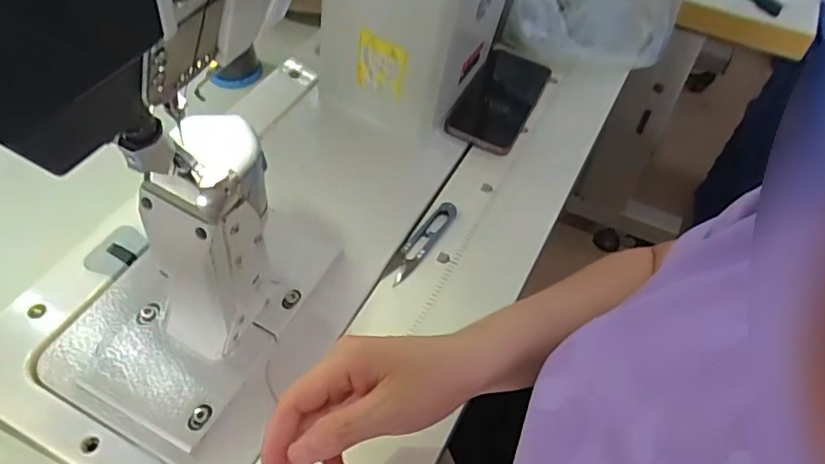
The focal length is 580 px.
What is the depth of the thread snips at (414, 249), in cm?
53.2
